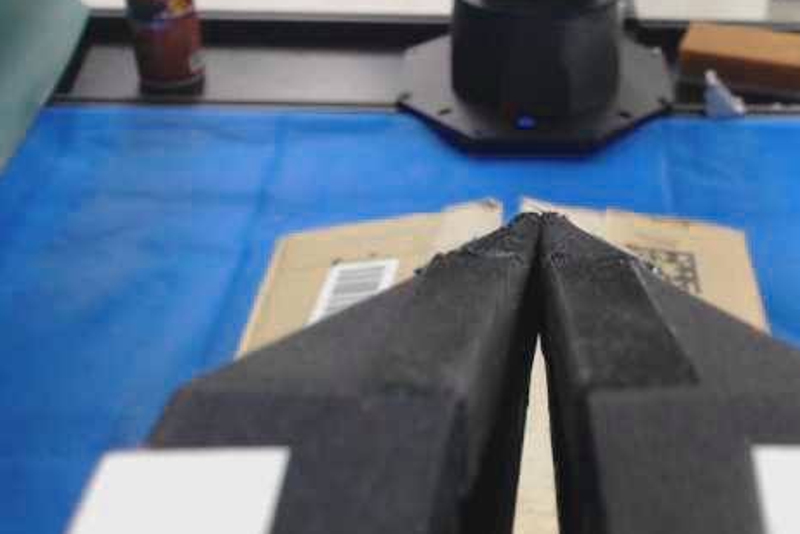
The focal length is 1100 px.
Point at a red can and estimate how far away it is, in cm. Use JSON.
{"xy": [161, 16], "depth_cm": 84.3}
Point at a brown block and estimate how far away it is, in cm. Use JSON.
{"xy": [747, 59], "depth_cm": 86.2}
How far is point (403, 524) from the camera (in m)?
0.06
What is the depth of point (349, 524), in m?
0.06
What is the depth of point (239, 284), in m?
0.63
